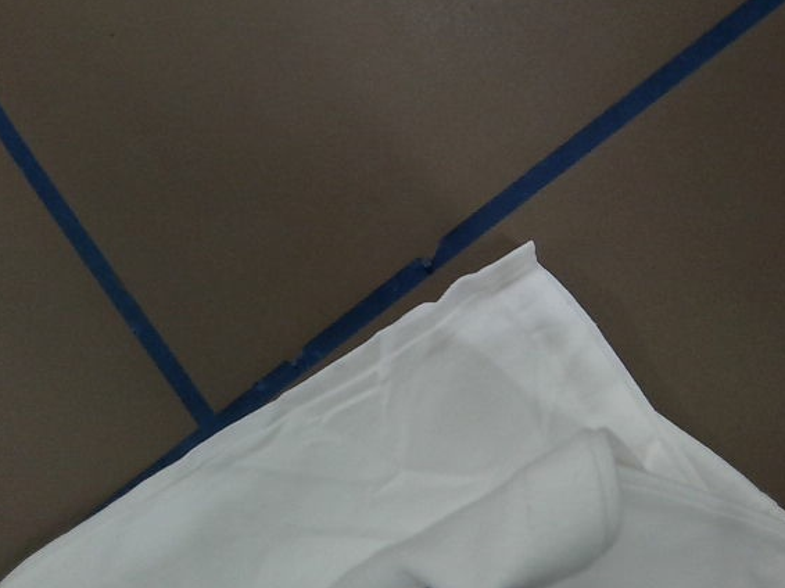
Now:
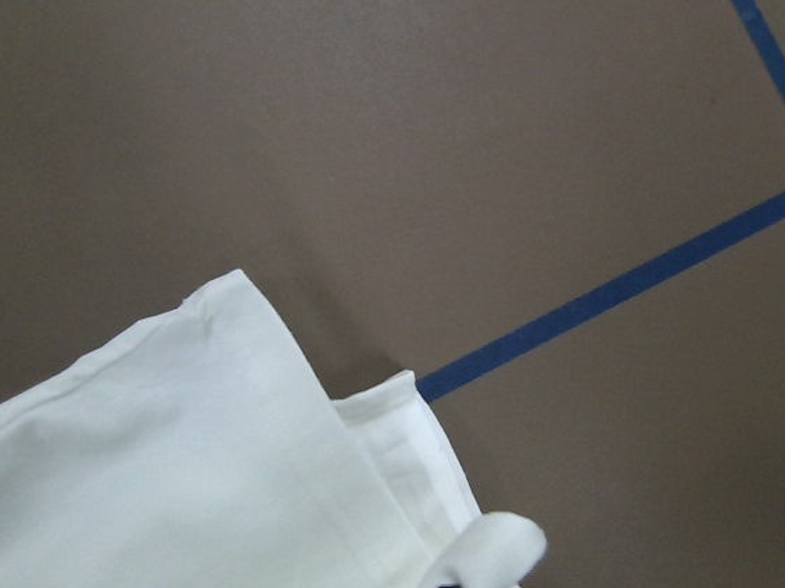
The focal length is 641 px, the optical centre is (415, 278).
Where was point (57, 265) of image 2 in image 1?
[249, 126]
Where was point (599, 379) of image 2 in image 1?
[721, 116]
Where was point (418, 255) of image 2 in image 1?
[529, 47]
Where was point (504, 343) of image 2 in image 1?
[622, 104]
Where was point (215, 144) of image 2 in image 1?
[343, 2]
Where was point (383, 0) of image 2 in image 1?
out of view
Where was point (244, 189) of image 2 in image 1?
[373, 31]
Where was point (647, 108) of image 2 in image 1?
out of view
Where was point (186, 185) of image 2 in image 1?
[328, 40]
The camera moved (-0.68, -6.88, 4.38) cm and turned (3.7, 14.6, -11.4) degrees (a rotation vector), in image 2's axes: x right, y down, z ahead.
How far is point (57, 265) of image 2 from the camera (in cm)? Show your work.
Match in image 1: (249, 126)
Lens distortion: small
With the camera's turn undone = (249, 126) rotated by (-3.7, -14.6, 11.4) degrees = (97, 107)
Shift in y = 107 − 265 = -158 px
Pixels from centre = 107 − 278 = -171 px
Depth = (focal length × move down − pixels from centre × move ahead) ÷ shift = (641 × (-6.88) − (-171) × 4.38) ÷ (-158) = (-4410.08 − (-748.98)) ÷ (-158) = -3661.1 ÷ (-158) = 23.2 cm
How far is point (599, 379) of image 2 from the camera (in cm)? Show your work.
Match in image 1: (721, 116)
Lens distortion: small
With the camera's turn undone = (721, 116) rotated by (-3.7, -14.6, 11.4) degrees = (556, 213)
Shift in y = 213 − 379 = -166 px
Pixels from centre = 213 − 278 = -65 px
Depth = (focal length × move down − pixels from centre × move ahead) ÷ shift = (641 × (-6.88) − (-65) × 4.38) ÷ (-166) = (-4410.08 − (-284.7)) ÷ (-166) = -4125.38 ÷ (-166) = 24.9 cm
